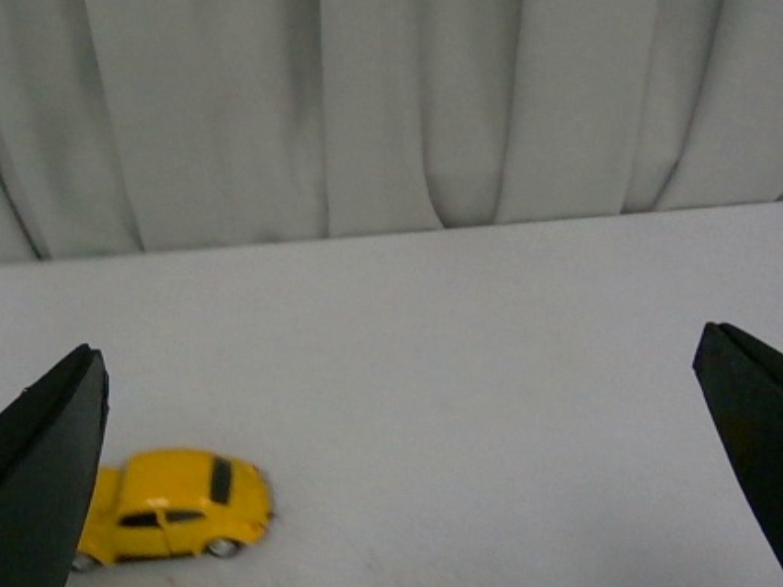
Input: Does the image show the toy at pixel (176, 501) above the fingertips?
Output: No.
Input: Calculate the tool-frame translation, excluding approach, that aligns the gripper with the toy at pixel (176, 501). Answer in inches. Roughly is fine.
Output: Left 3 inches / down 9 inches.
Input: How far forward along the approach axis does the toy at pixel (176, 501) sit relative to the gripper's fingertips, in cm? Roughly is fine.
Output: 15 centimetres.
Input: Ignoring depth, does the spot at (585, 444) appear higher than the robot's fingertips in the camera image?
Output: No.
